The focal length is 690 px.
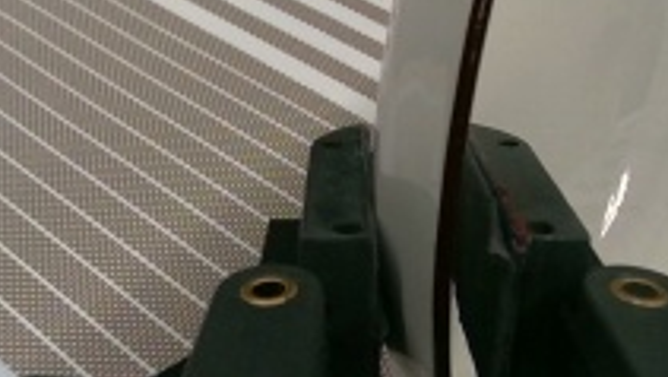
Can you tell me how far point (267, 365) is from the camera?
6.2 centimetres

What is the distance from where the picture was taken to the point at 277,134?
0.883 ft

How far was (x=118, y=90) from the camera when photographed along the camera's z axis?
27.9 cm

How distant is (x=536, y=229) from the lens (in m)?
0.08

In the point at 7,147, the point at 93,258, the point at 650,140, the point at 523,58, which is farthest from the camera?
the point at 7,147

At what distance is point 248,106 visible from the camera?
27.8cm

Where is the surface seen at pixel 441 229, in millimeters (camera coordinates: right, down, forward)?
(12, 4, 74)

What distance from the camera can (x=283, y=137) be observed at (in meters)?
0.27

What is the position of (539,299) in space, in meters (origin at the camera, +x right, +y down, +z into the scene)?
(0.023, 0.012, 0.076)

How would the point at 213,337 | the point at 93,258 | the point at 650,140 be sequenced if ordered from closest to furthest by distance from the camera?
the point at 213,337, the point at 650,140, the point at 93,258

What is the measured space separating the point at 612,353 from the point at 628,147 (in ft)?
0.46

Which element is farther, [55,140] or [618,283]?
[55,140]

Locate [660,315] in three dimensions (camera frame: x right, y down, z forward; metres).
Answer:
(0.032, 0.013, 0.068)

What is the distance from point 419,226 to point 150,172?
7.58 inches

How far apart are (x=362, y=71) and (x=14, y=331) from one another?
16.6 cm

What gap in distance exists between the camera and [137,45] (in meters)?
0.30

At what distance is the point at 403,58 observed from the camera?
0.08 m

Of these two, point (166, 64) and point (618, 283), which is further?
point (166, 64)

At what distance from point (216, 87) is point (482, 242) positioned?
217 mm

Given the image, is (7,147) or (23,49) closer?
(7,147)

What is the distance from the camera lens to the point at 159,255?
0.23 metres

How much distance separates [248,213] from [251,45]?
91 mm

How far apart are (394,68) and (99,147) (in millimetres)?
205
